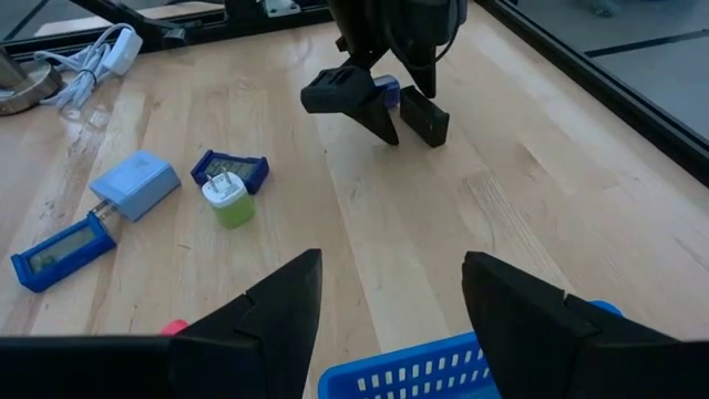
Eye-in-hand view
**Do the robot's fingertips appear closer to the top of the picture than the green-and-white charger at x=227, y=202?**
No.

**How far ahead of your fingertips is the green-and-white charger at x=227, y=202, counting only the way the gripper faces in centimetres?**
Roughly 16.4 cm.

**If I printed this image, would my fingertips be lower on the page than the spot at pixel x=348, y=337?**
No.

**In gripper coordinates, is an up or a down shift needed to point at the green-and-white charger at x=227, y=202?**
It's down.

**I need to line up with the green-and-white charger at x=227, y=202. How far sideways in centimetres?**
Around 11.1 cm to the left.

